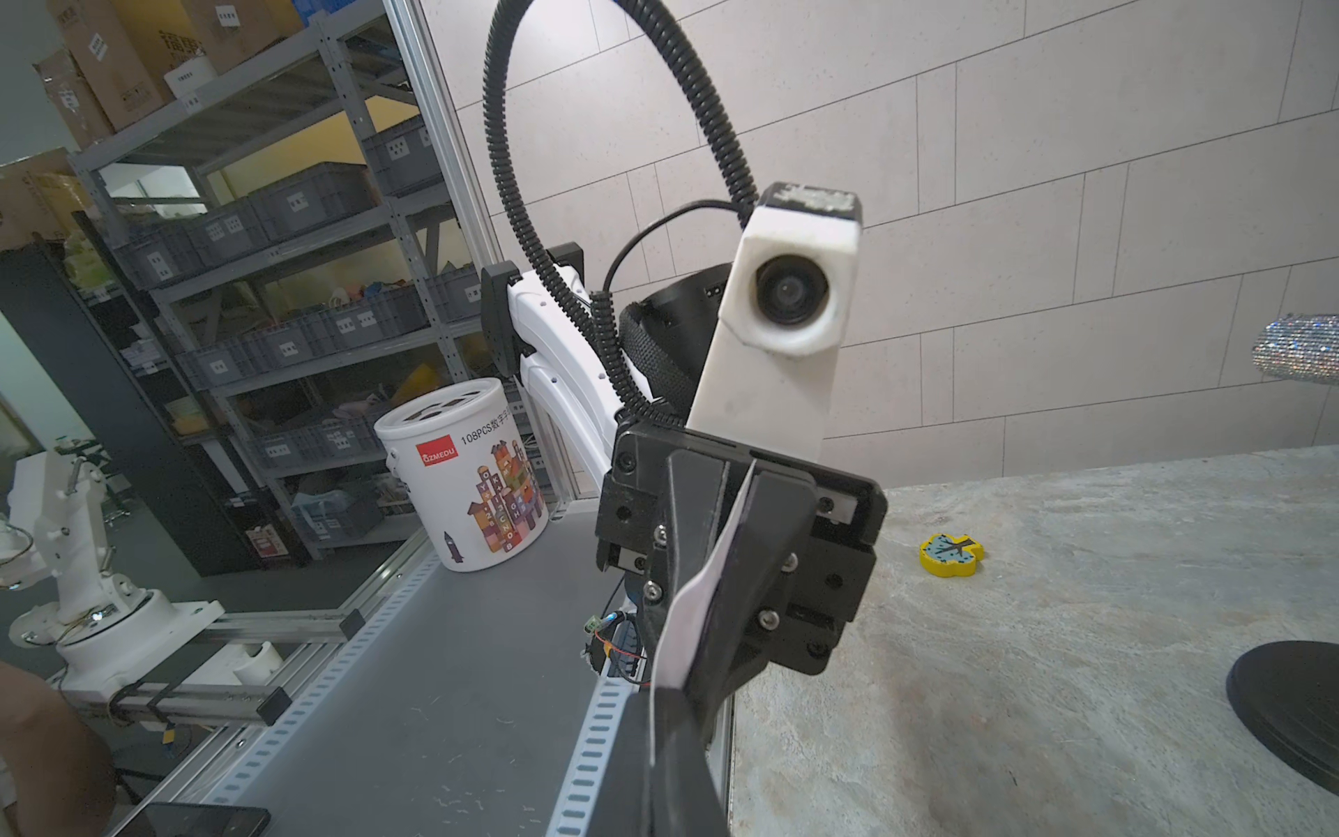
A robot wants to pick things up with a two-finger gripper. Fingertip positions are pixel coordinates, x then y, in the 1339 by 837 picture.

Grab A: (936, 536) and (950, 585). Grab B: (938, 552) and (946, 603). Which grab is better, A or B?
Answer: A

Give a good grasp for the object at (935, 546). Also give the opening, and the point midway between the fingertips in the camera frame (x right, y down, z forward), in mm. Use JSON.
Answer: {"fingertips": [[914, 550], [990, 568]], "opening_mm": 67, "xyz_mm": [310, 109, 482]}

